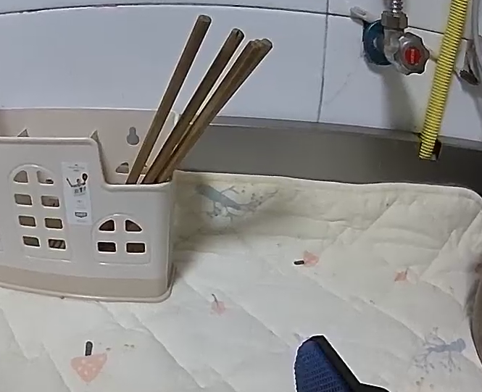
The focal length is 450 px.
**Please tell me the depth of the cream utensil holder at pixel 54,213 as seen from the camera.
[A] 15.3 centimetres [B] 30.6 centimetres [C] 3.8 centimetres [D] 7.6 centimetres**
B

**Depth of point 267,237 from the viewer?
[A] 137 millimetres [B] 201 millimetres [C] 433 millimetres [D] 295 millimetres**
C

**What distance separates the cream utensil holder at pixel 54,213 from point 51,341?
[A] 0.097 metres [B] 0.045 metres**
A

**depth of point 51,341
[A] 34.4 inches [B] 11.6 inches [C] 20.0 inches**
B

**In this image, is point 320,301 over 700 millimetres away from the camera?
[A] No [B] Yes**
A

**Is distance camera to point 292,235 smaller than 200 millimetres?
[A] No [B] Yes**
A

